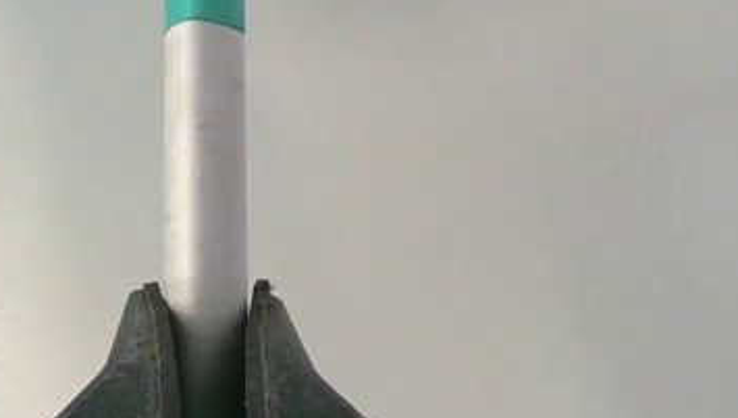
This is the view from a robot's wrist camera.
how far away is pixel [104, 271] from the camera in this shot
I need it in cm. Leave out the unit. 34.3
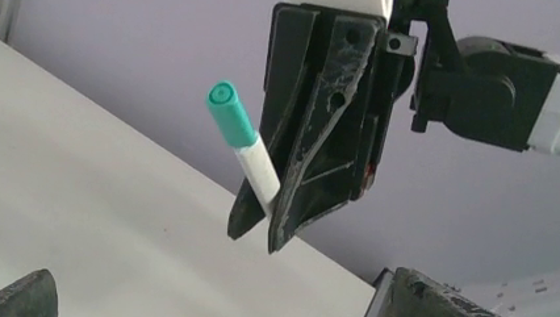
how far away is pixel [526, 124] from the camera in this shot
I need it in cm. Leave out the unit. 37.3
